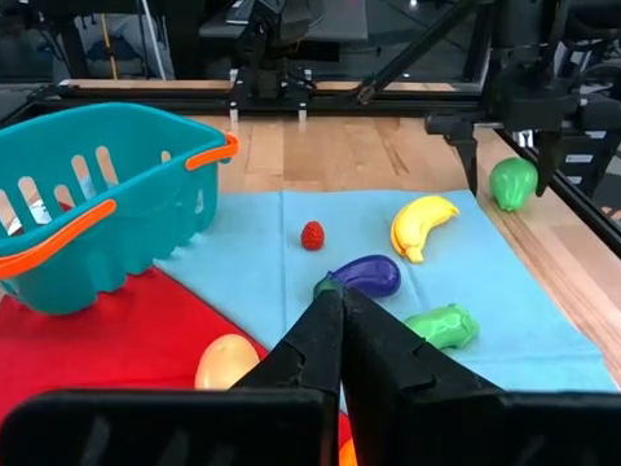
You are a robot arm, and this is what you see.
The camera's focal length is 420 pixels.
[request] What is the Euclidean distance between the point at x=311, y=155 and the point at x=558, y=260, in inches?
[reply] 12.3 in.
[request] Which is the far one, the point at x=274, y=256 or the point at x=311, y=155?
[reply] The point at x=311, y=155.
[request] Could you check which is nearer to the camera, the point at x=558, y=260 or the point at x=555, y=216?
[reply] The point at x=558, y=260.
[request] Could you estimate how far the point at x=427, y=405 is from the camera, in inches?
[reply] 2.1 in.
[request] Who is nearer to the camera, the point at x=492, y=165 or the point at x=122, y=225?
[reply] The point at x=122, y=225.
